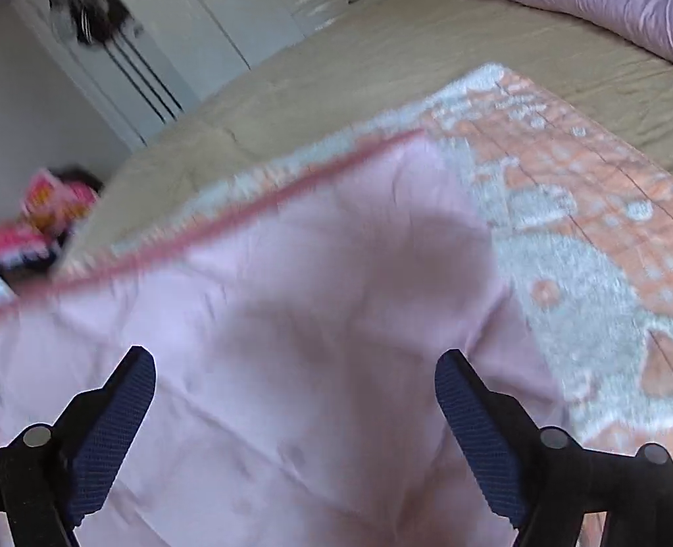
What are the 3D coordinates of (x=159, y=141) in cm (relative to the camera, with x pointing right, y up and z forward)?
(-65.2, 48.9, 134.0)

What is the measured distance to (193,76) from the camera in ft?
7.41

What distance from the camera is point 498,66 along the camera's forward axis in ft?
1.61

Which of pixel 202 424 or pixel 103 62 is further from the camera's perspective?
pixel 103 62

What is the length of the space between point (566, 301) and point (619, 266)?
0.167ft

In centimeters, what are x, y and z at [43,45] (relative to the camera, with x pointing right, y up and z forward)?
(-238.9, 187.4, 227.4)

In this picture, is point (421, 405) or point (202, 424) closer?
point (421, 405)

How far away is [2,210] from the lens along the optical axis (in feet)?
5.60

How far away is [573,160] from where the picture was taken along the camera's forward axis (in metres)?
0.33

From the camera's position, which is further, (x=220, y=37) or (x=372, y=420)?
(x=220, y=37)

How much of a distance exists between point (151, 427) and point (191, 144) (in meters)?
1.00

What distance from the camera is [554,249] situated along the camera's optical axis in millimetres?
284

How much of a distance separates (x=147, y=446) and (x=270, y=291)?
12.7 cm

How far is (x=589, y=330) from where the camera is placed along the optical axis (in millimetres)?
228

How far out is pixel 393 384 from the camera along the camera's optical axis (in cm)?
18.0

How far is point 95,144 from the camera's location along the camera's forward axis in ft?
8.86

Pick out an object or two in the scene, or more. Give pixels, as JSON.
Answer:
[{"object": "pink jacket", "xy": [299, 342]}]

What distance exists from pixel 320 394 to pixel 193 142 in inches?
41.04
